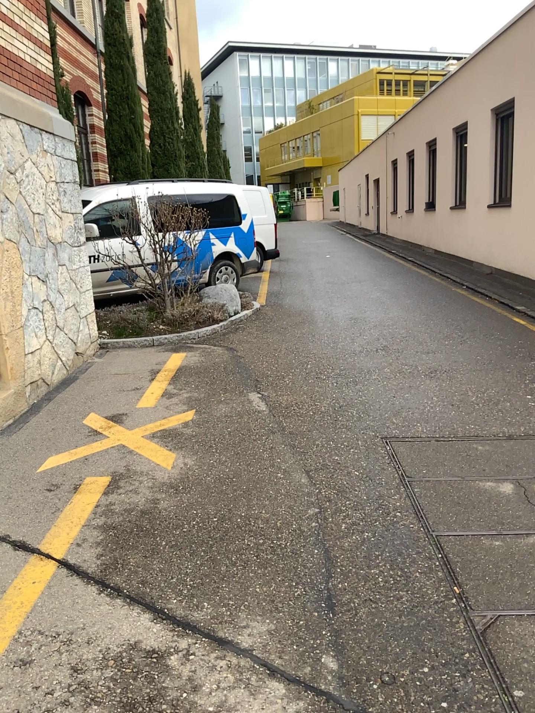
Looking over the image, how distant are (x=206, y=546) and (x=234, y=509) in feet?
1.14

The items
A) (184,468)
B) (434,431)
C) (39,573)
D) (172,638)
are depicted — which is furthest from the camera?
(434,431)

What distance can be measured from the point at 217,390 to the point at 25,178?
7.67 ft

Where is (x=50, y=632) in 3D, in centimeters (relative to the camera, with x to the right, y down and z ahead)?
(-79, 103, 216)

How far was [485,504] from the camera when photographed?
3014 millimetres

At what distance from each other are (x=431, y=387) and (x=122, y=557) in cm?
307

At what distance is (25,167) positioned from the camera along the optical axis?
4.85 metres

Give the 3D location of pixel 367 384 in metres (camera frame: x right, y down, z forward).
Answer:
(0.85, 0.30, 4.99)

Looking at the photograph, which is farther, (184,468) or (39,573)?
(184,468)

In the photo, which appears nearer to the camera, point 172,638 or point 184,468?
point 172,638

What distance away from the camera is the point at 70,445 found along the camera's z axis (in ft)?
12.7

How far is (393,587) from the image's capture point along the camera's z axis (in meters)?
2.38

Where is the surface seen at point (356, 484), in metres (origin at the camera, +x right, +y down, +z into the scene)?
(0.50, 0.75, 3.27)

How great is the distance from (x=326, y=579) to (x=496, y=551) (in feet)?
2.56

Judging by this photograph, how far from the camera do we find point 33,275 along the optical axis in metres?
4.89

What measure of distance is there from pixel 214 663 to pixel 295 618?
36cm

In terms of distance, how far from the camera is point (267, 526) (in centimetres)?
286

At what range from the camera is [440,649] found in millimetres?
2055

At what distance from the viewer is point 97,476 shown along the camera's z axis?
340 centimetres

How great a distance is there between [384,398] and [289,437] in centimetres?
106

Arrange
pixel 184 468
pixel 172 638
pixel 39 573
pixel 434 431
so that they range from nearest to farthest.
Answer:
1. pixel 172 638
2. pixel 39 573
3. pixel 184 468
4. pixel 434 431

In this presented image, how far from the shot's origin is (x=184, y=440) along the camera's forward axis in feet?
12.9
